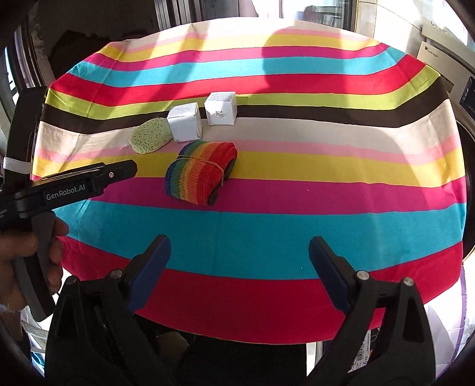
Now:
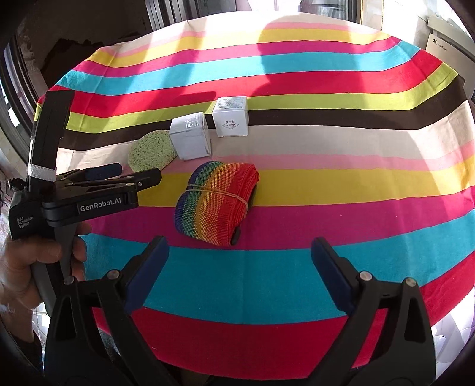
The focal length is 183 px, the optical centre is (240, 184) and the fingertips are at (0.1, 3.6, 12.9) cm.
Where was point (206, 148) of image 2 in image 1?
[197, 133]
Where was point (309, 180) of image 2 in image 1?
[282, 161]
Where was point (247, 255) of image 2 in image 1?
[222, 216]
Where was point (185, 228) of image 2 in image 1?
[172, 191]
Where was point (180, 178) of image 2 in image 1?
[173, 155]
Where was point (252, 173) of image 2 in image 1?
[230, 148]
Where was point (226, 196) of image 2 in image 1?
[206, 163]
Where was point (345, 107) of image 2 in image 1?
[327, 105]
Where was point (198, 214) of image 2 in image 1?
[183, 179]
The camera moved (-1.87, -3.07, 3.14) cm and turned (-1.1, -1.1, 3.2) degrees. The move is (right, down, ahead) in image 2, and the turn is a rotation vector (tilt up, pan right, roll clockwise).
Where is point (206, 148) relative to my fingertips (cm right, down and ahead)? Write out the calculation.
Match in image 1: (197, 133)
Lens distortion: too large to triangulate
Estimated depth ≈ 20.5 cm
Right of the camera = (x - centre x) * depth / focal length = (206 - 240) * 20.5 / 183 = -3.8 cm
Down from the camera = (y - centre y) * depth / focal length = (148 - 184) * 20.5 / 183 = -4.0 cm
From the fingertips = (right, down, depth) - fingertips = (-3.8, -4.0, 20.5) - (0.1, 3.6, 12.9) = (-3.9, -7.6, 7.6) cm
Is that point where the fingertips would close? no
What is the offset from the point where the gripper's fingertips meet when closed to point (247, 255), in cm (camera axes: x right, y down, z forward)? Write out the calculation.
Match in image 1: (222, 216)
Lens distortion: too large to triangulate
Estimated depth ≈ 14.2 cm
Right of the camera ≈ 0.6 cm
Down from the camera ≈ 5.8 cm
From the fingertips = (right, down, depth) - fingertips = (0.6, 5.8, 14.2) - (0.1, 3.6, 12.9) = (0.5, 2.2, 1.3) cm
Is that point where the fingertips would close? no
